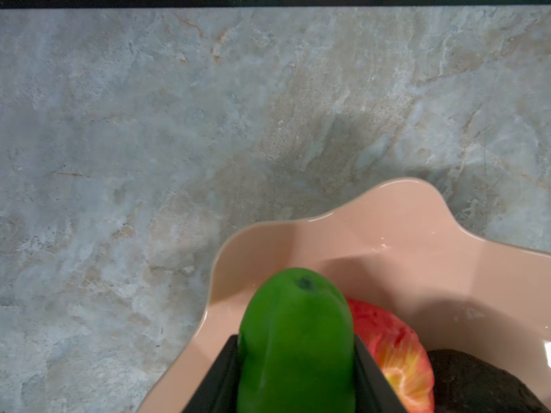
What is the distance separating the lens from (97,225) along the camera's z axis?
0.20 meters

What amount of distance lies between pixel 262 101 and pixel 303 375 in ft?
0.61

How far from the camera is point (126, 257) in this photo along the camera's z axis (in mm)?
190

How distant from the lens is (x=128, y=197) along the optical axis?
19.6 centimetres

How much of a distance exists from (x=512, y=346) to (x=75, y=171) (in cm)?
33.4

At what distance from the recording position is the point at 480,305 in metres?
0.14

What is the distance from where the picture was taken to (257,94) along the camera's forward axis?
0.20 metres

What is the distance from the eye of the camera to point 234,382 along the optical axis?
7.8cm

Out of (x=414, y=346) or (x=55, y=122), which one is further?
(x=55, y=122)

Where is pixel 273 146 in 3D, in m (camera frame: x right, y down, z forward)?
(-0.001, -0.046, 0.195)

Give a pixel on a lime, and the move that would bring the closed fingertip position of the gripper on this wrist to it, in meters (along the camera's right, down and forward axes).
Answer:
(297, 314), offset (0.002, -0.020, -0.017)

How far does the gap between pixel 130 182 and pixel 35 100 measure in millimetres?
106

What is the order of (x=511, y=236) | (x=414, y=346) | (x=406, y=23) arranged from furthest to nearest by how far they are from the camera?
(x=406, y=23)
(x=511, y=236)
(x=414, y=346)

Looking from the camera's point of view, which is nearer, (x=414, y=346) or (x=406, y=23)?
(x=414, y=346)

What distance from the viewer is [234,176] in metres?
0.19

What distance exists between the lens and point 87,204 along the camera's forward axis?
0.20 m

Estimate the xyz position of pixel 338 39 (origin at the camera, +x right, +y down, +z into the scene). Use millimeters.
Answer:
(56, -137, 204)

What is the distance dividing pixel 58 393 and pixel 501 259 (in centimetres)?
31.4
